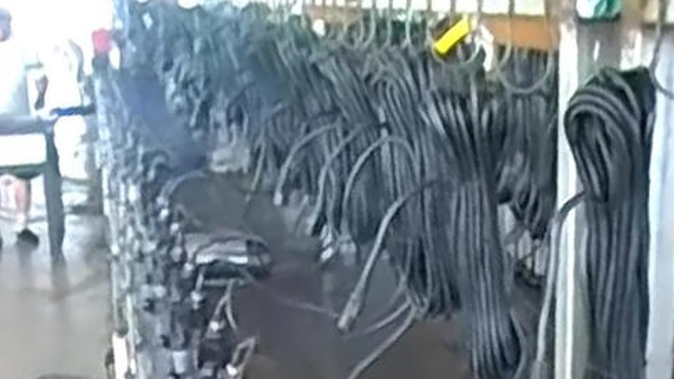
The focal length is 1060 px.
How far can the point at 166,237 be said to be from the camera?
7.171 feet

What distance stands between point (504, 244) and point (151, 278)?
2.780 ft

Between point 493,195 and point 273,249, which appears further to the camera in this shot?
point 273,249

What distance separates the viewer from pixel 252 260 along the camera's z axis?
245.5 cm

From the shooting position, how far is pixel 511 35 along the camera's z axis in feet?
3.754

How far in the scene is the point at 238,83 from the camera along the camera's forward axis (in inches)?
99.23

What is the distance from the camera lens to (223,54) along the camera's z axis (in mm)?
2615

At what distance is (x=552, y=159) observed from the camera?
118.6 cm

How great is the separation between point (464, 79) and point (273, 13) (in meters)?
0.978

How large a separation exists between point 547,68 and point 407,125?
0.311m

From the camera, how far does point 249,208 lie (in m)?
2.336

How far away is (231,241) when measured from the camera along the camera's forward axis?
84.04 inches

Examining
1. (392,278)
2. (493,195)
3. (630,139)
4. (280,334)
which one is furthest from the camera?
(280,334)

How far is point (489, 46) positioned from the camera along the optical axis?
3.877 ft

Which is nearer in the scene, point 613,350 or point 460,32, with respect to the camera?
point 613,350

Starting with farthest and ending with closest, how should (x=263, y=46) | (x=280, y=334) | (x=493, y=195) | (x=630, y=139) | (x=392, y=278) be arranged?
(x=263, y=46) > (x=280, y=334) > (x=392, y=278) > (x=493, y=195) > (x=630, y=139)

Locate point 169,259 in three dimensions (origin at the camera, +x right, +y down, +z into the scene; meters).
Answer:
(-0.297, 0.124, 1.889)

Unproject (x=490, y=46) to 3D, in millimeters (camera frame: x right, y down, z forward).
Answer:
(170, -159, 1178)

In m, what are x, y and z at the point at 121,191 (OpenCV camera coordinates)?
(-0.535, 0.005, 2.645)

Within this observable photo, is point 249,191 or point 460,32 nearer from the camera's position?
point 460,32

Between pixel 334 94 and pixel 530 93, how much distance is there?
70.6 cm

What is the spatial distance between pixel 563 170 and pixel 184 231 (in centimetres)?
113.1

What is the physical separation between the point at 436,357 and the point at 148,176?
105.2cm
